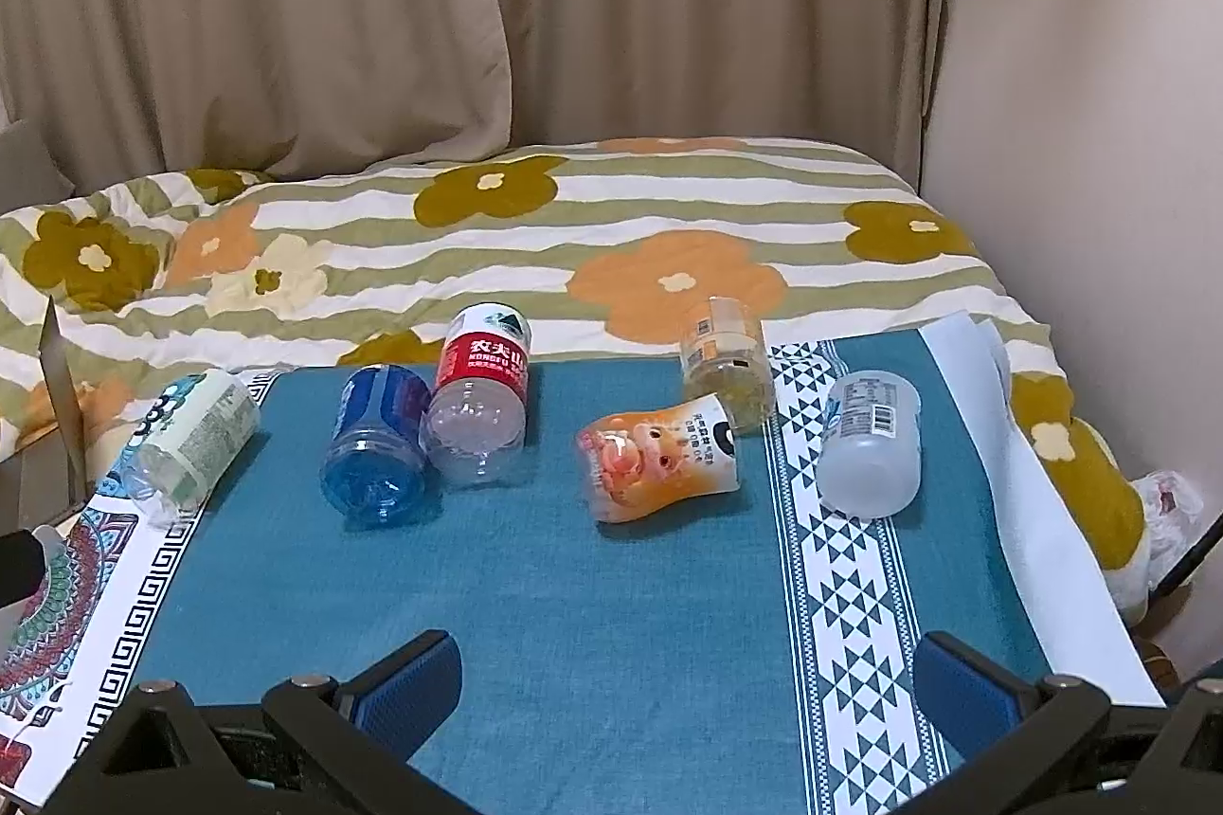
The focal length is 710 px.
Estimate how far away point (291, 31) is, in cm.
109.0
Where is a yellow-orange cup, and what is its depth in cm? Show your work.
Location: (728, 361)
Edges: (681, 369), (769, 363)
Apparent size = √((769 - 681)² + (369 - 363)²) = 88 px
Physical size ≈ 5.5 cm
Depth = focal length · physical size / apparent size = 710 · 5.5 / 88 = 44.4 cm
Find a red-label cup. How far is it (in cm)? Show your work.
Location: (481, 399)
Edges: (432, 389), (527, 401)
Apparent size = √((527 - 432)² + (401 - 389)²) = 96 px
Physical size ≈ 5.9 cm
Depth = focal length · physical size / apparent size = 710 · 5.9 / 96 = 43.6 cm
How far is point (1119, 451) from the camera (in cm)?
87.3
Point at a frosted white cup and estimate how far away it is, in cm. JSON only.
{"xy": [870, 442], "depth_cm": 37.7}
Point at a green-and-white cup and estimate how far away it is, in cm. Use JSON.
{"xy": [188, 437], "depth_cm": 38.6}
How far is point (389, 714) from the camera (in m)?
0.099
